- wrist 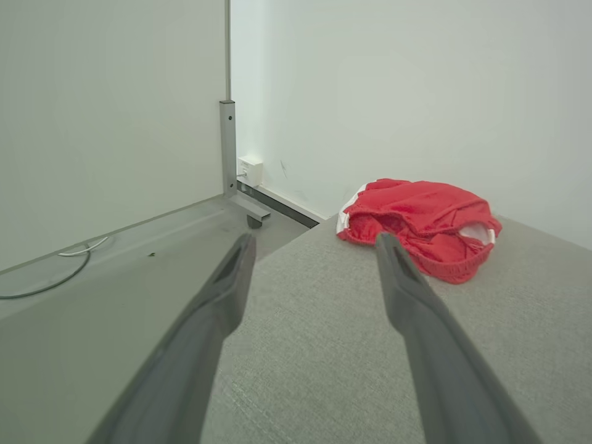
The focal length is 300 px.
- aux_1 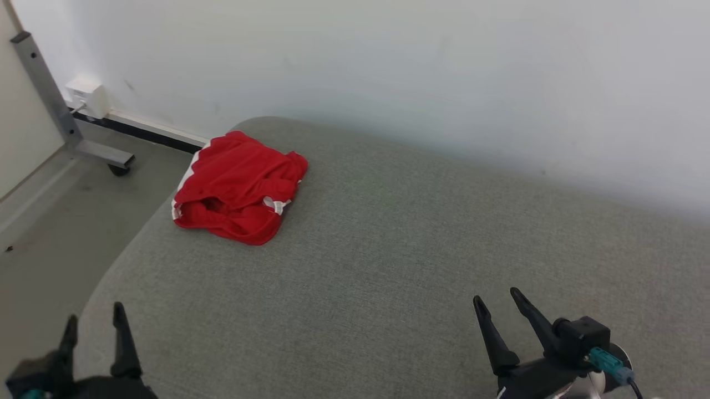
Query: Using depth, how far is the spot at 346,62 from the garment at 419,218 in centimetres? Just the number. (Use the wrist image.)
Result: 53.6
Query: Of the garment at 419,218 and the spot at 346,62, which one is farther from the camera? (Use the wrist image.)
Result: spot at 346,62
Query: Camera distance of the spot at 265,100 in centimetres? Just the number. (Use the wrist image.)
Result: 94.5
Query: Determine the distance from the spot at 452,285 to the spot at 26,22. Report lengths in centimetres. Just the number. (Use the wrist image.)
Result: 77.9
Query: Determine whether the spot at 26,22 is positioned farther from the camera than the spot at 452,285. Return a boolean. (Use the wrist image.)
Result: true
